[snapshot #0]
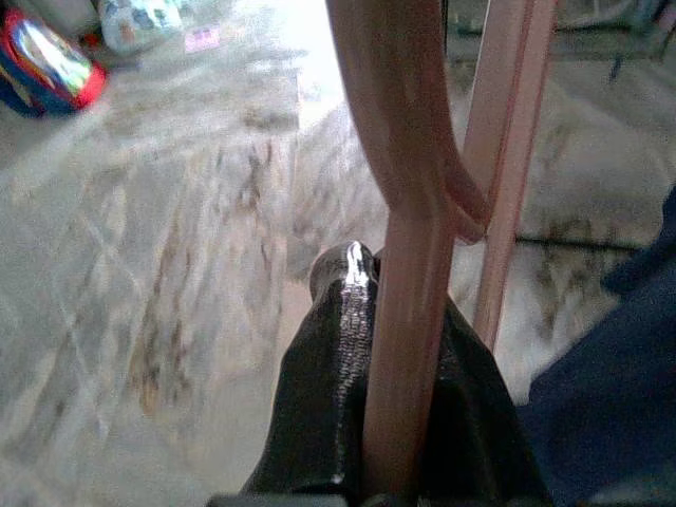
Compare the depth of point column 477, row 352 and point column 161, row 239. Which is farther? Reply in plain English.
Point column 161, row 239 is deeper.
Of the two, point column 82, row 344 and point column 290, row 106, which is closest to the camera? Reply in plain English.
Point column 82, row 344 is closest.
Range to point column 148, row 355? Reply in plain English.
About 852 mm from the camera.
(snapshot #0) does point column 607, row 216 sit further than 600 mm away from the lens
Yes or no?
Yes
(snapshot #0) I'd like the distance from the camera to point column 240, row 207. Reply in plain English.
About 1029 mm.
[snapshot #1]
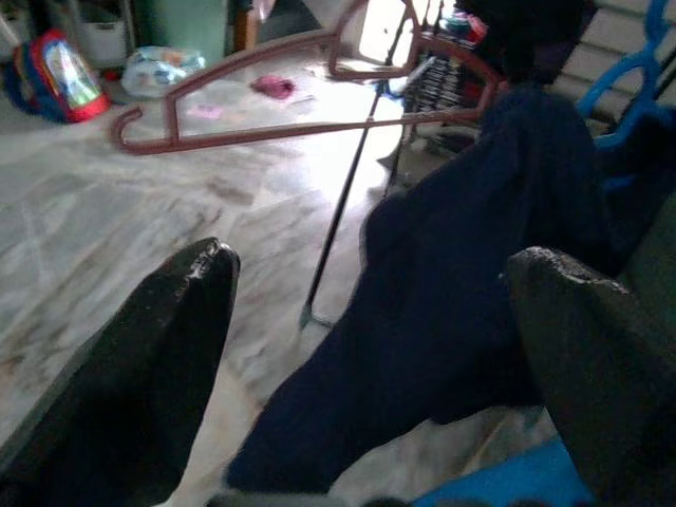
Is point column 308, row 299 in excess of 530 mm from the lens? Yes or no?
Yes
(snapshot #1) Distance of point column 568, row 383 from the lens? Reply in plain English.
It's roughly 78 mm from the lens.
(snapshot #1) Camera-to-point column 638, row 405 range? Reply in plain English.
Approximately 62 mm.
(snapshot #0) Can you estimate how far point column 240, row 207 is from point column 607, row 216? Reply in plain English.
Approximately 792 mm.
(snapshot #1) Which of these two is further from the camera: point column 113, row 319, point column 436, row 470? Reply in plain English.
Point column 436, row 470 sits farther back.
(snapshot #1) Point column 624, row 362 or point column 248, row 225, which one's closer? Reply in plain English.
I'd say point column 624, row 362.
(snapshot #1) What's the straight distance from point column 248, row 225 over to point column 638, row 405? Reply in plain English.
approx 1229 mm
